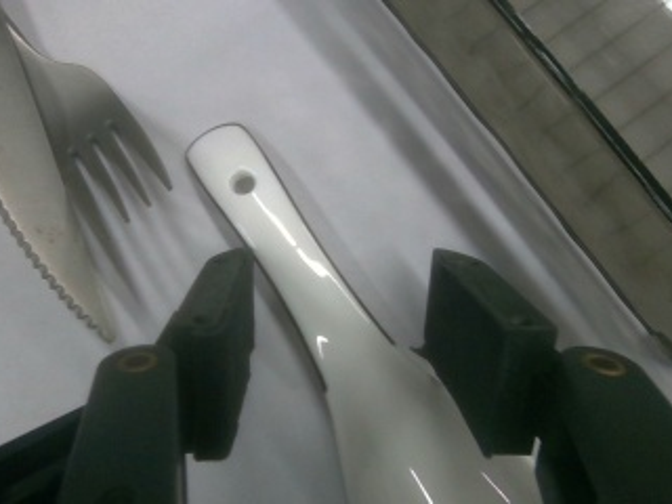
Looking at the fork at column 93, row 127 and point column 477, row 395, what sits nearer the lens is point column 477, row 395.
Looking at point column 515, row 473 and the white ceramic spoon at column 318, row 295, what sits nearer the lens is point column 515, row 473.
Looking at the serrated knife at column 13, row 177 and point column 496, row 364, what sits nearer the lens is point column 496, row 364.
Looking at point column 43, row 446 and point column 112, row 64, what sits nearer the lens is point column 43, row 446.
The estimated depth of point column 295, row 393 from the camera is 4.4 inches.
